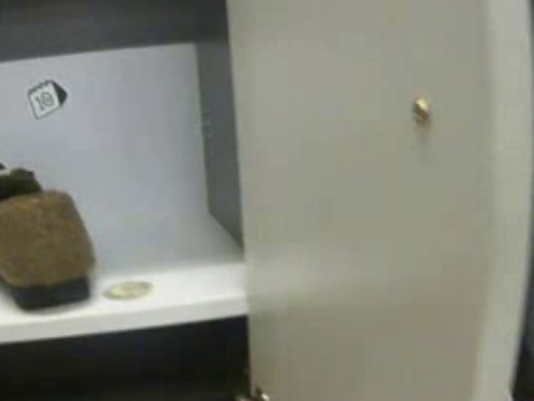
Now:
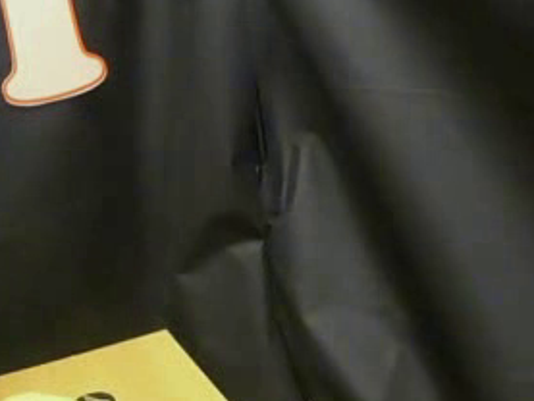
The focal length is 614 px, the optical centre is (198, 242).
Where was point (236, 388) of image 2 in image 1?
out of view
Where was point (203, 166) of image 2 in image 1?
hidden
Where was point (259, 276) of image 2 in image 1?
hidden
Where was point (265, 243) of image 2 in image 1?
hidden
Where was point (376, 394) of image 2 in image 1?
out of view
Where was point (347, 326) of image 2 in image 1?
out of view
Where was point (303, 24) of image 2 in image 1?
out of view
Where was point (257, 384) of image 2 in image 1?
hidden
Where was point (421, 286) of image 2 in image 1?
out of view
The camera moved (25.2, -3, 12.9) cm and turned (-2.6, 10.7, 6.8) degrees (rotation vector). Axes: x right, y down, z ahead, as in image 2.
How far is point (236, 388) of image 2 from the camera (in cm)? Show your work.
In image 1: out of view, so can't triangulate
Depth ≈ 103.2 cm
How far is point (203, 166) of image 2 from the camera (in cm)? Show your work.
In image 1: hidden, so can't triangulate
Depth ≈ 98.8 cm
